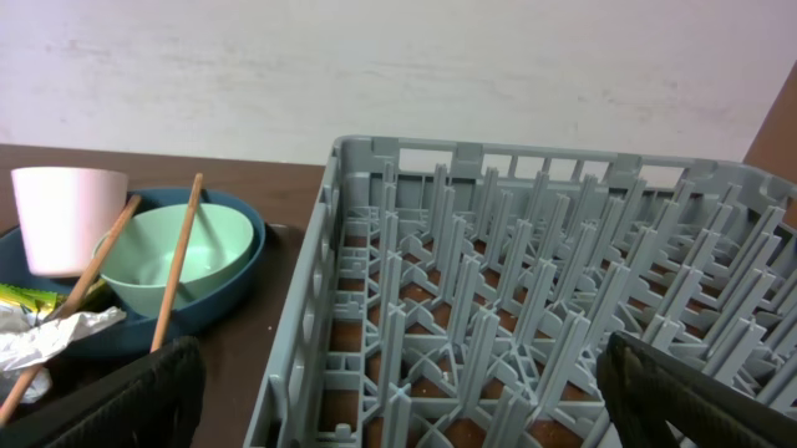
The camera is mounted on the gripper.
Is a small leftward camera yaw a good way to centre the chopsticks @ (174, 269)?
yes
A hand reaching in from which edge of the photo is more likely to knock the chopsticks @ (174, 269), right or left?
left
